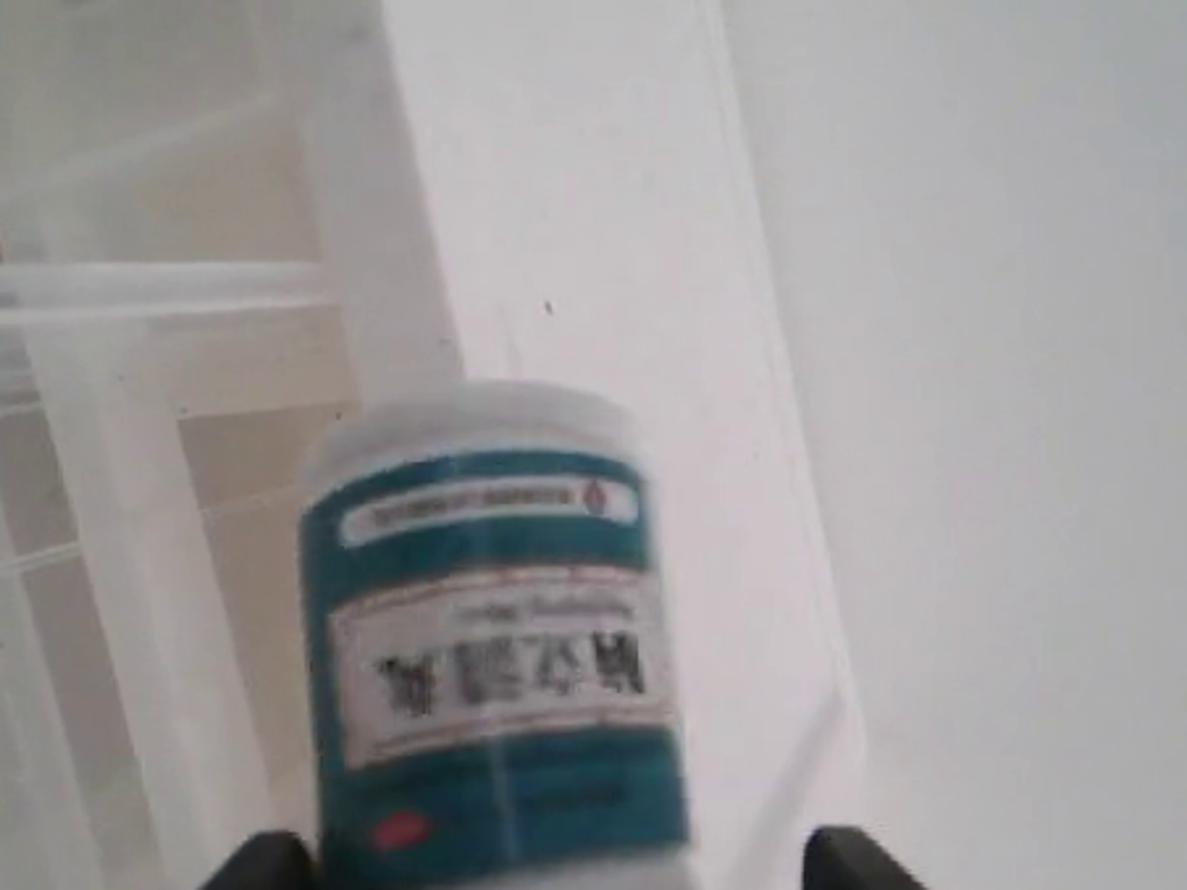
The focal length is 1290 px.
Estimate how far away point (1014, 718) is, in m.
0.408
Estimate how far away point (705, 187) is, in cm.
34.7
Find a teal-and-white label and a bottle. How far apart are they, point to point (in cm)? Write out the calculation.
Teal-and-white label: pixel (495, 655), depth ~ 11.1 cm
Bottle: pixel (500, 804), depth ~ 10.9 cm
Offset in the image plane ~ 1.2 cm
Depth offset = 11.1 - 10.9 = 0.2 cm
Straight-line distance = sqrt(offset in the image plane**2 + depth offset**2) = sqrt(1.2**2 + 0.2**2) = 1.2 cm
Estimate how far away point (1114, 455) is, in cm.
38.4
